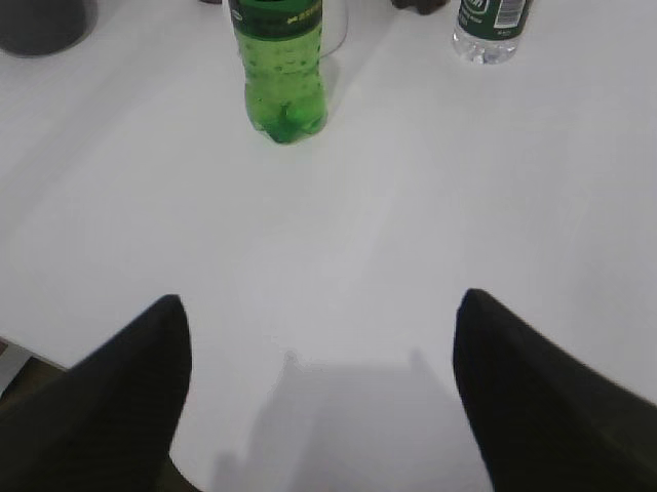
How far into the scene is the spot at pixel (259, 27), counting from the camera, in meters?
0.300 meters

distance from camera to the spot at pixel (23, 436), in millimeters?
67 millimeters

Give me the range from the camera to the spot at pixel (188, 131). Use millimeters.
391 millimeters

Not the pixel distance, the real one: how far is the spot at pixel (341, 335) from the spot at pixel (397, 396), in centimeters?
4.6 centimeters

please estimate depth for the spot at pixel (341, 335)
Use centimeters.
29.3 centimeters

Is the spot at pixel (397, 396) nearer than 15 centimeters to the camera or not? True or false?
false

